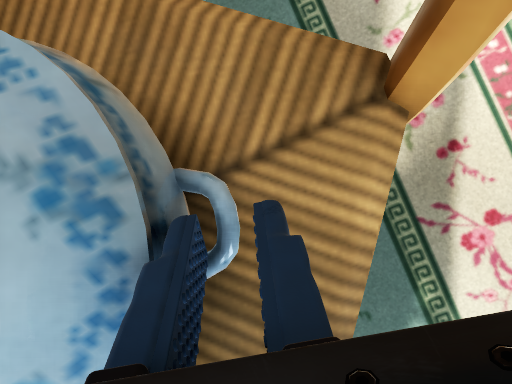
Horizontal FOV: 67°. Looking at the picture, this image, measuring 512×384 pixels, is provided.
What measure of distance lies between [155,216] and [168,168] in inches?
1.08

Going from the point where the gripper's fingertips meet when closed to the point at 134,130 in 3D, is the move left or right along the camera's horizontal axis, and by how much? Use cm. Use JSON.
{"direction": "left", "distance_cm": 4.1}

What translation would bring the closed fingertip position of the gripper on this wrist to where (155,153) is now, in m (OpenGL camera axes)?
(-0.033, 0.031, -0.014)

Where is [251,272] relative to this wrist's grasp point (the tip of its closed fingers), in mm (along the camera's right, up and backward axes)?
(7, -37, -97)

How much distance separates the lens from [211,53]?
25.5cm

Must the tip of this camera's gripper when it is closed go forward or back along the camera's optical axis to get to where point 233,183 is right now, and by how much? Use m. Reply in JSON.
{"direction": "forward", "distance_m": 0.101}

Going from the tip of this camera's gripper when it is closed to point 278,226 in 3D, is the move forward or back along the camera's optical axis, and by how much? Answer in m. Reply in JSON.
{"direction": "back", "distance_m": 0.025}

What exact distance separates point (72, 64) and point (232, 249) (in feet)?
0.348

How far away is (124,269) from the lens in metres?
0.133

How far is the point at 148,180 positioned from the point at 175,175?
1.9 centimetres

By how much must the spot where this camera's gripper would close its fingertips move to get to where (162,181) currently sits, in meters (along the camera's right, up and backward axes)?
(-0.029, 0.019, -0.010)

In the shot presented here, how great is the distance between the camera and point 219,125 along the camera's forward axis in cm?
25.5

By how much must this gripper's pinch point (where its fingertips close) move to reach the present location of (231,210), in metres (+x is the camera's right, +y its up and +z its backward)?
(0.000, 0.007, -0.007)

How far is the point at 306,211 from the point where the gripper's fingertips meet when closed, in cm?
10.1

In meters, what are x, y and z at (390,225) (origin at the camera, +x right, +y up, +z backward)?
(0.234, -0.058, -0.674)

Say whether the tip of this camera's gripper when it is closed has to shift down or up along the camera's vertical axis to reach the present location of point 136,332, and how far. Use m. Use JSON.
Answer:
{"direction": "down", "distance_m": 0.018}

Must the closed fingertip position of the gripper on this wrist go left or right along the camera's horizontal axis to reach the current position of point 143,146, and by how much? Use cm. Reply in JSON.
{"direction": "left", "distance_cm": 3.7}

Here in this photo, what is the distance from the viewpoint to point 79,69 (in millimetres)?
168

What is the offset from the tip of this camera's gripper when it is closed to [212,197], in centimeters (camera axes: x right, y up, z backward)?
(-0.8, 1.3, -0.8)

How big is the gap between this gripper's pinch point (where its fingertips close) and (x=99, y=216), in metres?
0.048
